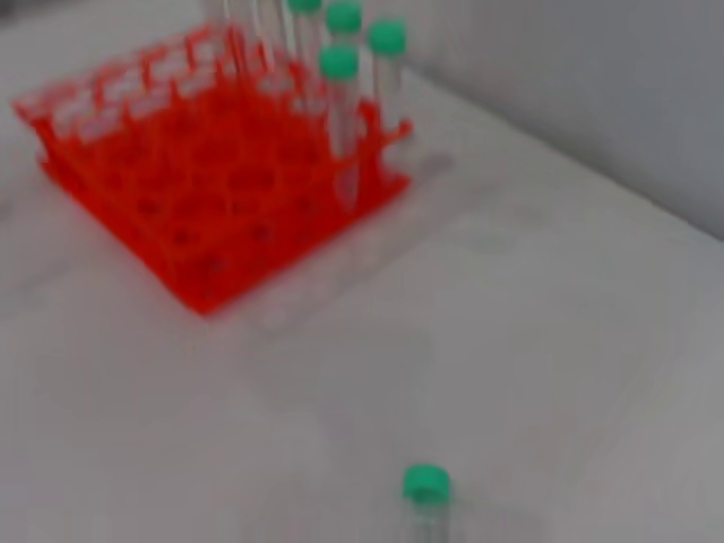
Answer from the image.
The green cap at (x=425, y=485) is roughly 22 millimetres across.
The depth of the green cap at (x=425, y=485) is 311 millimetres.
